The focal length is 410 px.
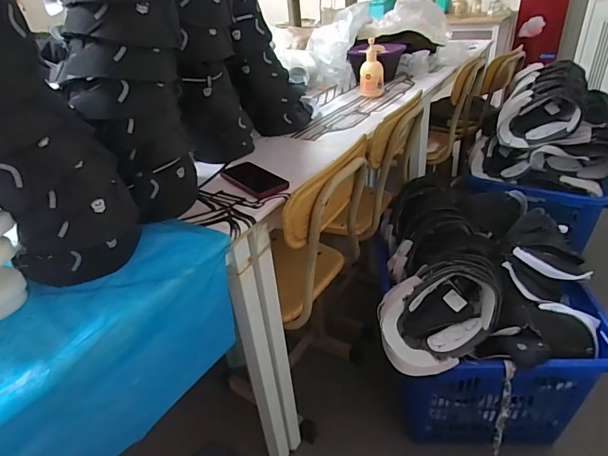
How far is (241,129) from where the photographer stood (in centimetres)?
94.8

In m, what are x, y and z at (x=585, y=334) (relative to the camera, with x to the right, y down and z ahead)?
(0.618, 0.234, 0.910)

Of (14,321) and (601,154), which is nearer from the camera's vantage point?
(14,321)

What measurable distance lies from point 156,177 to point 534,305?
0.856 meters

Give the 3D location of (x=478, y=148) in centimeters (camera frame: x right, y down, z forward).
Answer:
(63.2, -28.9, 150.1)

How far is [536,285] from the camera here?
39.33 inches

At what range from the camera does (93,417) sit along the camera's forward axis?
55.0 cm

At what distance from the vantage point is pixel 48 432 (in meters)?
0.493

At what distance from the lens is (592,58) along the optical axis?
2.223m

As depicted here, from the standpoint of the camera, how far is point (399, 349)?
87.8cm

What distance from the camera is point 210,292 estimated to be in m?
0.673

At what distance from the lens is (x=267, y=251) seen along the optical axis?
807 mm

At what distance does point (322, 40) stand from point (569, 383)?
1.212 meters

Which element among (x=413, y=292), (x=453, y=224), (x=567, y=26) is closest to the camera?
(x=413, y=292)

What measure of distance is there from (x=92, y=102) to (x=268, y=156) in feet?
1.440

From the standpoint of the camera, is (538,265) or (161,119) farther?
(538,265)

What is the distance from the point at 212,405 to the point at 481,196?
960 mm

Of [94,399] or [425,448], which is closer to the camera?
[94,399]

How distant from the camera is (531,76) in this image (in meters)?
1.480

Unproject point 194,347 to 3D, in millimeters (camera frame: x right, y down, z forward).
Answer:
(-183, 199, 691)

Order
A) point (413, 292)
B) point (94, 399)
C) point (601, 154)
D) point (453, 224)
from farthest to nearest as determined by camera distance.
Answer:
point (601, 154) > point (453, 224) > point (413, 292) > point (94, 399)

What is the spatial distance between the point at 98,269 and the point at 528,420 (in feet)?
3.323

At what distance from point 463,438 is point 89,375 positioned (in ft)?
2.971
